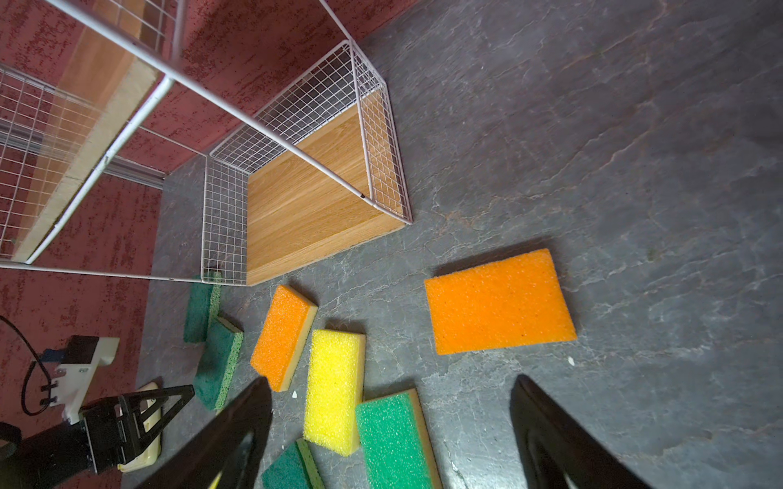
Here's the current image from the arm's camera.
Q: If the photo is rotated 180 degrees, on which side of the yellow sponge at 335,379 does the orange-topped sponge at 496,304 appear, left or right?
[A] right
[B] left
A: B
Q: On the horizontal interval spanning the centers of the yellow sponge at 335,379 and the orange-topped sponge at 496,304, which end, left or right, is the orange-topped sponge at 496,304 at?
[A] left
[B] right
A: B
